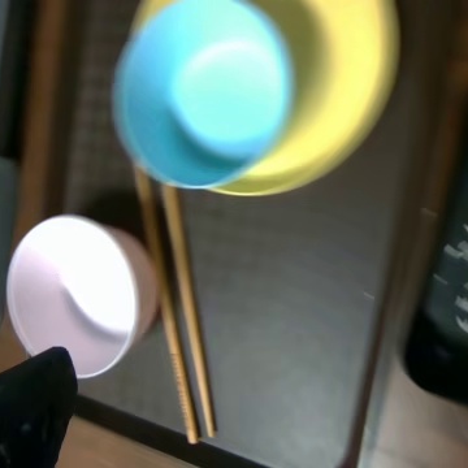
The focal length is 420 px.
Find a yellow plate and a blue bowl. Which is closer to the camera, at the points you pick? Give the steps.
Yellow plate: pixel (339, 31), depth ≈ 27.9 cm
Blue bowl: pixel (204, 72), depth ≈ 30.8 cm
Compare the depths: 27.9 < 30.8
Closer to the camera: yellow plate
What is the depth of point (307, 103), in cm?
28.9
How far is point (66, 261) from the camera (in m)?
0.353
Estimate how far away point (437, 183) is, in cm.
27.1
